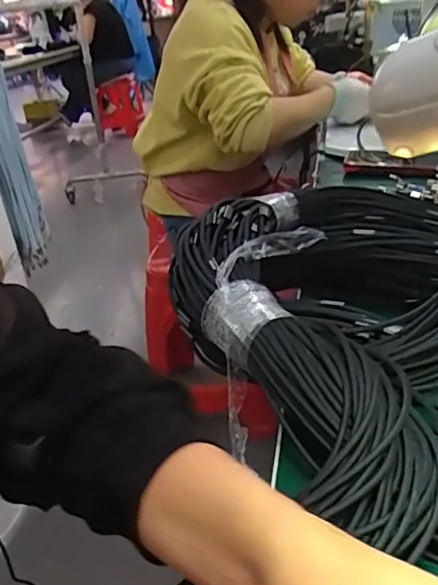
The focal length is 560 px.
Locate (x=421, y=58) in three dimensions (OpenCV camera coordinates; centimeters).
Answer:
(3.9, -4.5, 11.1)

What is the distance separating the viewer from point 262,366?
0.362 m

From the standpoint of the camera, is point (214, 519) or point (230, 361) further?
point (230, 361)

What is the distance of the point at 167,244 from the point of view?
4.494ft

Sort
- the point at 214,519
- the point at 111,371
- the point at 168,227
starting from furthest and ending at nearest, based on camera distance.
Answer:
1. the point at 168,227
2. the point at 111,371
3. the point at 214,519

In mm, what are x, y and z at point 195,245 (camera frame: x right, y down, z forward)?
(-19, -39, 468)

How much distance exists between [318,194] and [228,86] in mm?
462

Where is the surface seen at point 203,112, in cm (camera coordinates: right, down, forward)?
(-2.8, -32.6, 104.1)

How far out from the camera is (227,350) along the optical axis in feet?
1.313

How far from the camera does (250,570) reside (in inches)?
8.13

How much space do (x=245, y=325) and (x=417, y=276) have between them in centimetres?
17.9

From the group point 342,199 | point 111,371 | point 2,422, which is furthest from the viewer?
point 342,199

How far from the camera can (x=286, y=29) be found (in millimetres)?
1253

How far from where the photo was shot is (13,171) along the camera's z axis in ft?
5.696

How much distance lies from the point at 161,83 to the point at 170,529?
101.2cm

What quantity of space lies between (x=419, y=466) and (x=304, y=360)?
9.5 centimetres

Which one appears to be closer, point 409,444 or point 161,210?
point 409,444

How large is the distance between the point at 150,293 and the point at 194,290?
0.938 meters

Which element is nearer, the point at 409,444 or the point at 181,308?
the point at 409,444

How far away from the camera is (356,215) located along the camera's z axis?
0.556 metres

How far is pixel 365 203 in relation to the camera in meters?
0.560

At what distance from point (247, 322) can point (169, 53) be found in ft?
2.776

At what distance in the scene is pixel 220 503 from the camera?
23.0cm
